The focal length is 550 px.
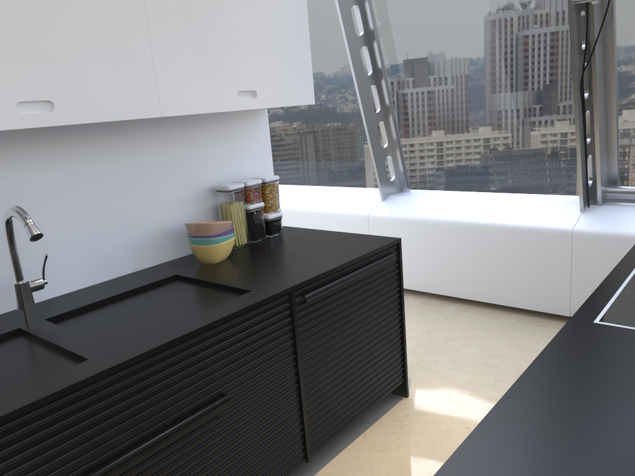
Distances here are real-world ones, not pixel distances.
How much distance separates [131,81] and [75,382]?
1.11 metres

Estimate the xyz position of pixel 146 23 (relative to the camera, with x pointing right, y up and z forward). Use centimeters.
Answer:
(-64, 80, 204)

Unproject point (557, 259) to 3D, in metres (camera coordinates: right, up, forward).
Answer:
(1.53, -0.14, 3.52)

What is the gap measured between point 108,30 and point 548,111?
2864 mm

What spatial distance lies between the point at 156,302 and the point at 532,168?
2925 millimetres

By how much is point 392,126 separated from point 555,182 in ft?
4.31

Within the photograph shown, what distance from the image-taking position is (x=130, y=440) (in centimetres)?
161

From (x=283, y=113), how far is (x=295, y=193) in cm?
75

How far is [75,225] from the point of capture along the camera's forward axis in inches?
88.8

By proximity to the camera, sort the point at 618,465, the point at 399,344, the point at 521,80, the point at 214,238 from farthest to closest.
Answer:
1. the point at 521,80
2. the point at 399,344
3. the point at 214,238
4. the point at 618,465

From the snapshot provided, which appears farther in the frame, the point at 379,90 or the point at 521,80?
the point at 379,90

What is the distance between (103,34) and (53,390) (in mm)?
1217

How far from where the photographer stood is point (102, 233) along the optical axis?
92.4 inches

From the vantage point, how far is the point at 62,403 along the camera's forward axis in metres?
1.45

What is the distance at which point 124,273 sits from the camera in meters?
2.45

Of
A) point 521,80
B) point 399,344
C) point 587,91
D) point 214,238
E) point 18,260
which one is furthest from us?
point 521,80

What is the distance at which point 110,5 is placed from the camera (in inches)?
76.0

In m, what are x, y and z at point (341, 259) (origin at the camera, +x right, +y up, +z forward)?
(0.11, -0.09, 2.39)

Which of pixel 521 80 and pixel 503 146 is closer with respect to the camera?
pixel 521 80

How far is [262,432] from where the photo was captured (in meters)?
2.04

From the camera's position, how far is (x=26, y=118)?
1750mm

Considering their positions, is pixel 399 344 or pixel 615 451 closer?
pixel 615 451

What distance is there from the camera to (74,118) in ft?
6.13
